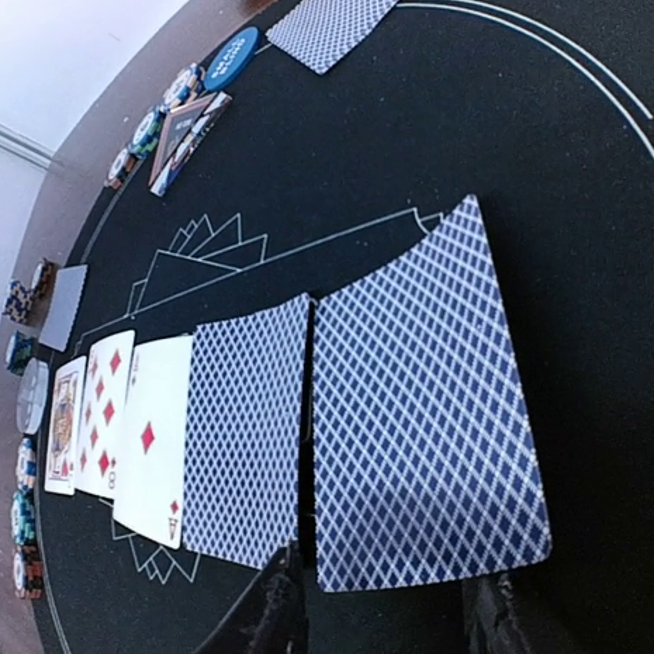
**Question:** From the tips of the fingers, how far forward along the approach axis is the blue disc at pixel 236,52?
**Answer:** 23.0 cm

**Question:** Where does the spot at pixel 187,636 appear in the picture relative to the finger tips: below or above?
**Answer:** below

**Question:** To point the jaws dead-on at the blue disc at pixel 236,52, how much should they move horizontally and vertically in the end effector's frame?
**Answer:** left 8.9 cm, then up 13.0 cm

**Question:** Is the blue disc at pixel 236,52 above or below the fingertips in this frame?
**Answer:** above

